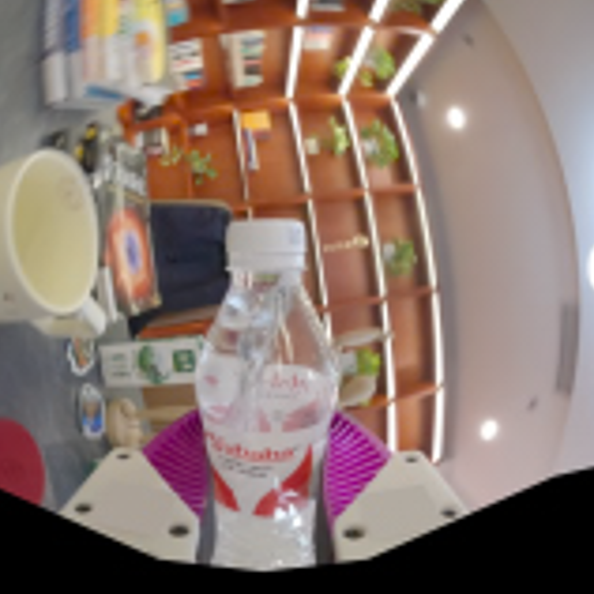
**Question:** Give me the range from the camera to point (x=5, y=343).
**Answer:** Its depth is about 0.174 meters.

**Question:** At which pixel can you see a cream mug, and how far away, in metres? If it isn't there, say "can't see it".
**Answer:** (x=5, y=238), 0.087 meters

